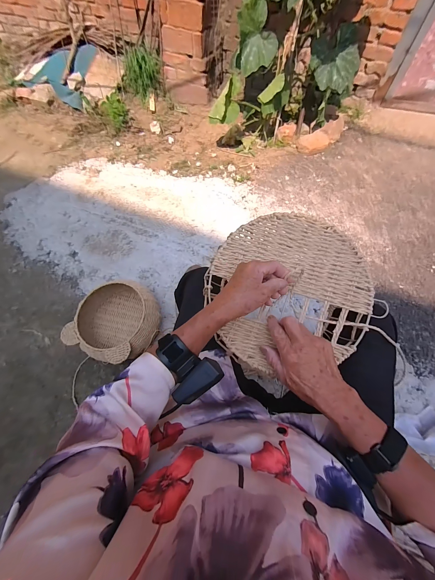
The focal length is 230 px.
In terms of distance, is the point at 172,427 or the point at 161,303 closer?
the point at 172,427

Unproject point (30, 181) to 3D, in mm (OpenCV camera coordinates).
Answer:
(-1161, -673, 1441)

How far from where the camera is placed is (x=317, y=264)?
0.410 m

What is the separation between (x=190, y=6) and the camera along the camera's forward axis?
146.1 centimetres

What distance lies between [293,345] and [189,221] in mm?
1050

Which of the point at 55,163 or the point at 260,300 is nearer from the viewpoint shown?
the point at 260,300

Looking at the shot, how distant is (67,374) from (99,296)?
1.000 ft

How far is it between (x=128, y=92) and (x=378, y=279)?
228.1 cm

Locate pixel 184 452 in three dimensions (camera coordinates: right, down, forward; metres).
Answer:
(-0.035, 0.177, 0.252)

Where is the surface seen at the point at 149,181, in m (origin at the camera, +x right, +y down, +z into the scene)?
(-0.407, -0.649, 1.390)

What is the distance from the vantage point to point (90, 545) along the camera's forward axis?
16.4cm

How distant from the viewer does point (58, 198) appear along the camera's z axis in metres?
1.296

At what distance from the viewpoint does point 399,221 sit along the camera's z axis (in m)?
1.303

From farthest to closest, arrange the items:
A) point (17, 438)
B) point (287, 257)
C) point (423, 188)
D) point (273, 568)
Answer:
point (423, 188) > point (17, 438) > point (287, 257) > point (273, 568)

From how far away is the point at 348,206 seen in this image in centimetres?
134.6

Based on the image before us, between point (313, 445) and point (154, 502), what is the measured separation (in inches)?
7.57

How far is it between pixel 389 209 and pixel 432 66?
124.6cm

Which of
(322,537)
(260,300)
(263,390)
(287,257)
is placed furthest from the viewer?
(263,390)

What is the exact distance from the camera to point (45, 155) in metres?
1.545

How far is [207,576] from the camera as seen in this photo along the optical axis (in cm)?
15.9

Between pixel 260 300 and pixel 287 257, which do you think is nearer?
pixel 260 300

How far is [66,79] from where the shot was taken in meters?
1.892

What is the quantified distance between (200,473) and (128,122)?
2.230m
